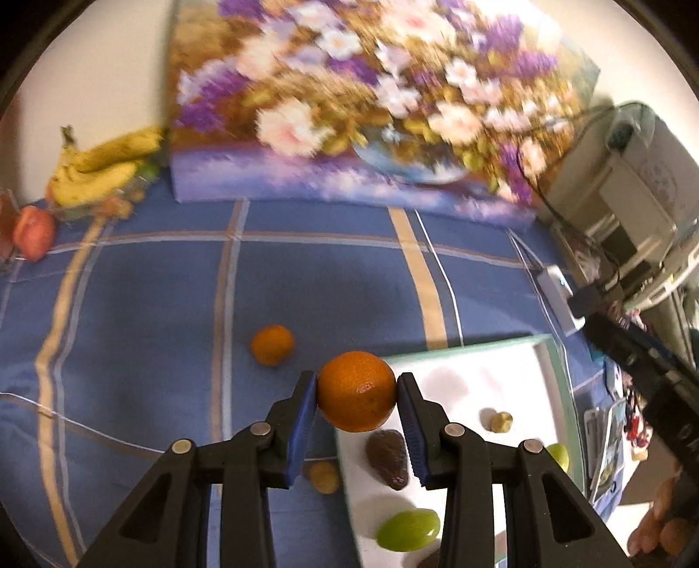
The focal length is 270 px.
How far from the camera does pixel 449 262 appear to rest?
12.78 inches

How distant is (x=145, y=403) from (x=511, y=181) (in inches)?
21.14

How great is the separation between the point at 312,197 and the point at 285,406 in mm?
287

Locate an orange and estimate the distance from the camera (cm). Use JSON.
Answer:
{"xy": [357, 392], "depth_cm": 11.2}

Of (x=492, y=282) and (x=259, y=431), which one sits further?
(x=492, y=282)

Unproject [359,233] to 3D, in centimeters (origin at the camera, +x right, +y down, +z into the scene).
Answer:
(0.7, -8.7, 31.1)

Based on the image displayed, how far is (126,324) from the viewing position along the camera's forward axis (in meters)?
0.191

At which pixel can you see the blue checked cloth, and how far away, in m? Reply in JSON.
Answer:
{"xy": [131, 306], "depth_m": 0.201}

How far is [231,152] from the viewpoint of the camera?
250 millimetres

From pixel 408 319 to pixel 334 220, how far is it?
148mm

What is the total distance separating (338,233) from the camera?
0.303 meters

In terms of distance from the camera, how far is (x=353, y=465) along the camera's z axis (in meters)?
0.192

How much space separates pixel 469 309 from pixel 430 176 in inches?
7.22

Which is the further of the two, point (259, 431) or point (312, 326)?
point (312, 326)

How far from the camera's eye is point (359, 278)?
277 mm

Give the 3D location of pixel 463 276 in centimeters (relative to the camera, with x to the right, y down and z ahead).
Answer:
(13.9, -3.9, 31.9)

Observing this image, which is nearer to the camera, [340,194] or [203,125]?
[203,125]

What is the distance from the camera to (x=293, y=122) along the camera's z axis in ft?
0.787

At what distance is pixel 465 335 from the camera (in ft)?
0.907
